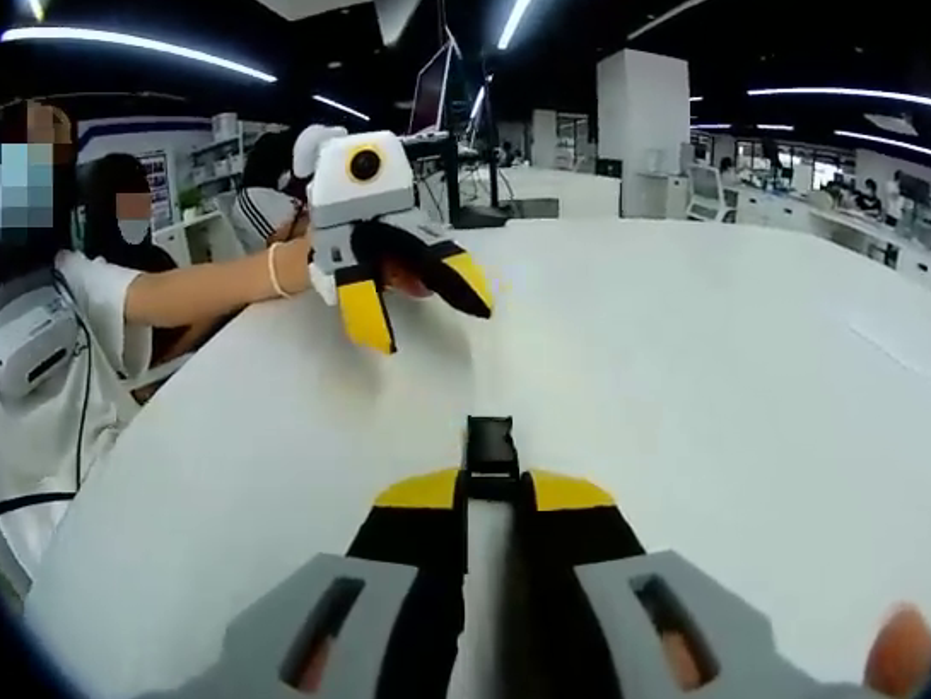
How wide must the gripper open to fit around the small black buckle?
A. 2 millimetres B. 5 millimetres C. 20 millimetres D. 9 millimetres
Answer:
C.
How do the small black buckle and the monitor at (427, 105) compare, which is closer to the camera?
A. the small black buckle B. the monitor
Answer:
A.
Find the distance between the small black buckle at (492, 469) and the monitor at (427, 105).
A. 943 millimetres B. 542 millimetres
Answer:
A.
